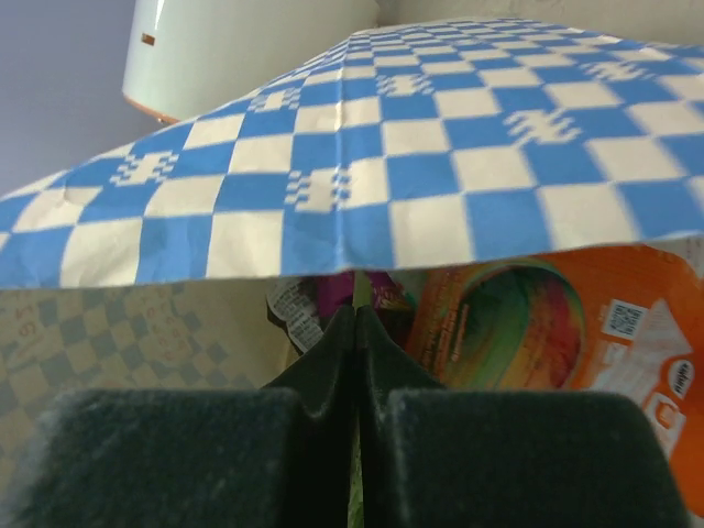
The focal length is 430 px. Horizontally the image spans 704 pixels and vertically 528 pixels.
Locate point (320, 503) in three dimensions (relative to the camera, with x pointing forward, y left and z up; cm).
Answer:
(5.7, 0.5, -3.1)

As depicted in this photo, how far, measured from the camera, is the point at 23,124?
0.505 metres

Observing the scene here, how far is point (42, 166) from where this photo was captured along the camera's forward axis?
1.686 feet

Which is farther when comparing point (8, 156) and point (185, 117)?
point (8, 156)

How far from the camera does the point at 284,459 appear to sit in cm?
3.3

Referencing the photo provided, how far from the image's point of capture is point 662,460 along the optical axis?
0.031 m

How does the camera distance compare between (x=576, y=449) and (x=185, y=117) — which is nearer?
(x=576, y=449)

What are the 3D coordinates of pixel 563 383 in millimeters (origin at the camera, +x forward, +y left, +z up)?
(185, -88, -49)

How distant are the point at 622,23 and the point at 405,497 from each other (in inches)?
13.10

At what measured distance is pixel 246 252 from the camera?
0.110m

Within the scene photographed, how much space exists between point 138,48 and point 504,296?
39.3cm

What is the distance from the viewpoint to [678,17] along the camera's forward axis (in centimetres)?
24.0

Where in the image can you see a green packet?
(355, 288)

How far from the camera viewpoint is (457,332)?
0.193m

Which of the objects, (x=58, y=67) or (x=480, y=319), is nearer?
(x=480, y=319)

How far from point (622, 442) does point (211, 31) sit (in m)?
0.424

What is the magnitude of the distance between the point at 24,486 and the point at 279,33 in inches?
16.51

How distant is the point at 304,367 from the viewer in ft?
0.301
